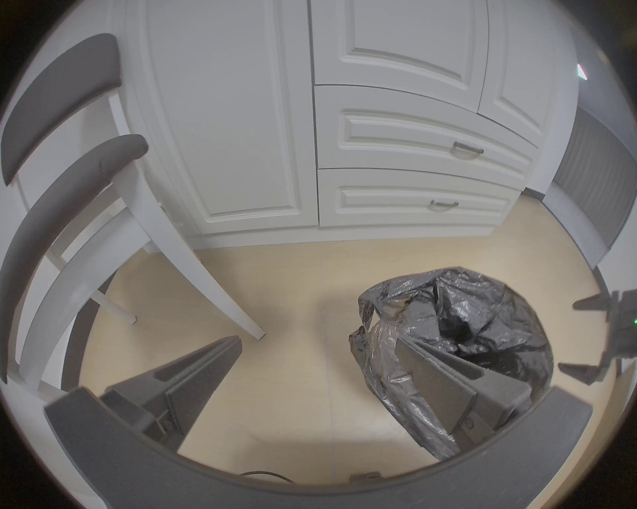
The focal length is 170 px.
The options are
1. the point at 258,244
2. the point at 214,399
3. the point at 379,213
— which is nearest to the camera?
the point at 214,399

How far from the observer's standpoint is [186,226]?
0.483 meters

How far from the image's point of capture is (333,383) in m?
0.321

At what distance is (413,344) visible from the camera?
7.5cm

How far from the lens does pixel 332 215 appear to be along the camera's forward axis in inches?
19.44

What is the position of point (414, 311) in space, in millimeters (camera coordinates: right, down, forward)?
(99, 59, 157)

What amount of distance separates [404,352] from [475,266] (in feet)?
2.211

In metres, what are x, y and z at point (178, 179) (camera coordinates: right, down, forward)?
(-0.374, -0.203, 0.359)

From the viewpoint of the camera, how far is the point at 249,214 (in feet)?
1.566

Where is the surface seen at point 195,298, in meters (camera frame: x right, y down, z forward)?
(-0.383, 0.136, 0.459)

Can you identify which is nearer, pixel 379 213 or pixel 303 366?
pixel 303 366

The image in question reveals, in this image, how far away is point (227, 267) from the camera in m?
0.534

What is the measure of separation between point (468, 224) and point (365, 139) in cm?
54.5

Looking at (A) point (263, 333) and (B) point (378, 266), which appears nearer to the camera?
(A) point (263, 333)

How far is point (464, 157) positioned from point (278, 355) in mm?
698

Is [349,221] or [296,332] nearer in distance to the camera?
[296,332]

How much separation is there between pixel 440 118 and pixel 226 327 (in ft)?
2.427

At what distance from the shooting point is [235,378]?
32.2 cm

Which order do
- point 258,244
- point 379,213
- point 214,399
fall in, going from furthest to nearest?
point 258,244 → point 379,213 → point 214,399

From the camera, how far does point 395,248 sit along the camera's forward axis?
0.563 metres

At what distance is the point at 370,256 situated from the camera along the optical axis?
0.546 m

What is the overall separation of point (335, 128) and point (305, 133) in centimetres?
6.6

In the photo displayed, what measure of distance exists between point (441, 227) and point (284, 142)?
58.9 centimetres
